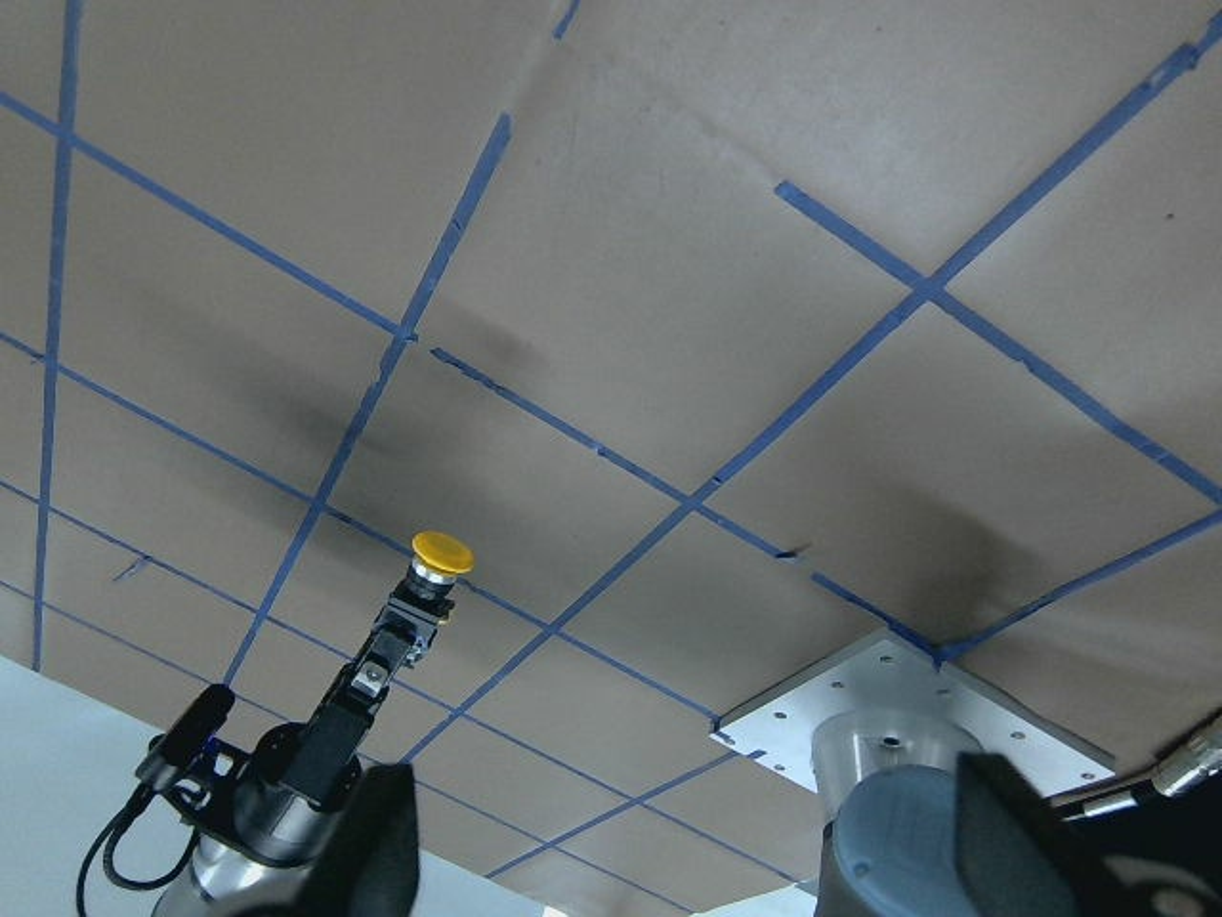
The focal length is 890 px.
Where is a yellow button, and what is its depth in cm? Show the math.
Position in the image: (440, 553)
Opposite edges: (413, 539), (473, 569)
Size in pixels = √((473 - 413)² + (569 - 539)²) = 67 px
Real size ≈ 4.4 cm
Depth = focal length · real size / size in pixels = 890 · 4.4 / 67 = 58.4 cm
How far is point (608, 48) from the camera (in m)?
0.437
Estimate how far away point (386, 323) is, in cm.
60.4
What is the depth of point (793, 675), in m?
0.782
